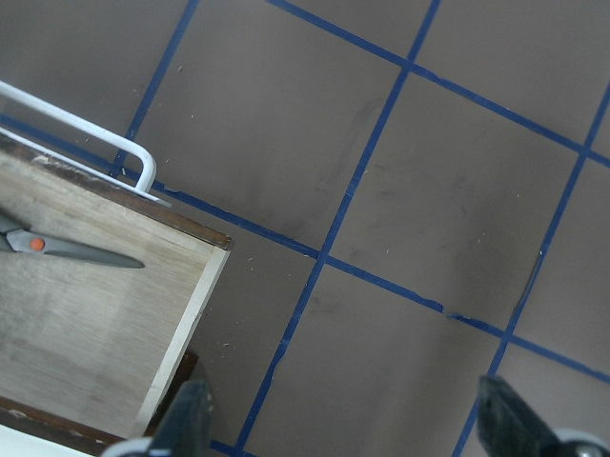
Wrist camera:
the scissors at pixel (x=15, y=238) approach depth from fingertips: 187 millimetres
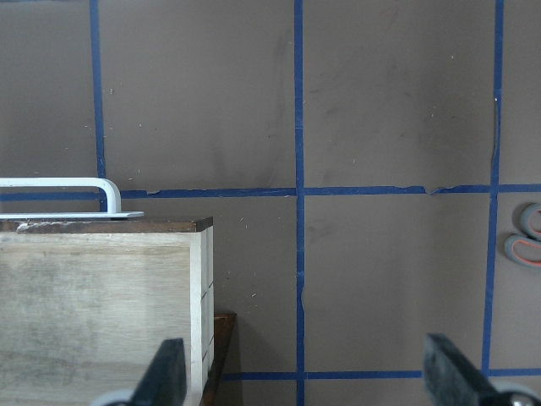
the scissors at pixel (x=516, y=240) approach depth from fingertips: 324 millimetres
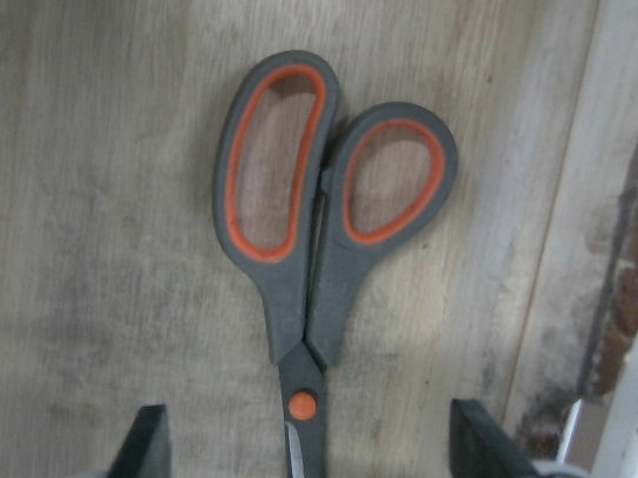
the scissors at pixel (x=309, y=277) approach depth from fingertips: 29 millimetres
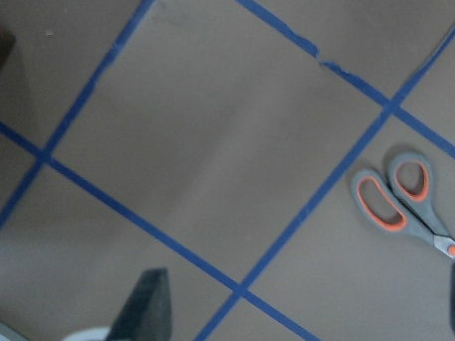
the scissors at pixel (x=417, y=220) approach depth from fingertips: 275 millimetres
